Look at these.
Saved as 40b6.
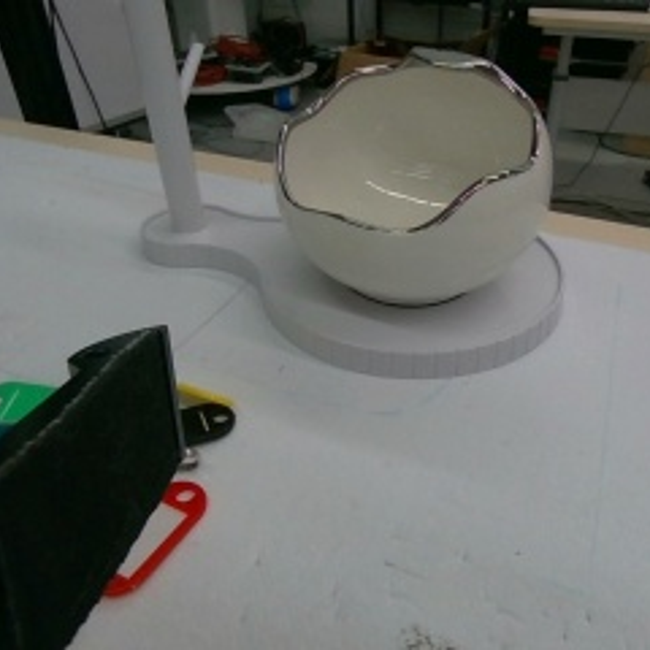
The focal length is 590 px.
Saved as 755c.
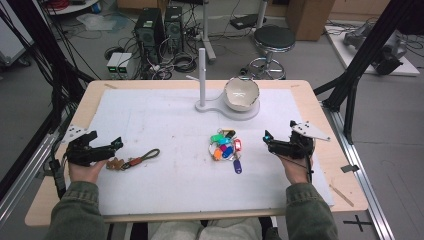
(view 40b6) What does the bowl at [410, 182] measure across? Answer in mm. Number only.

124

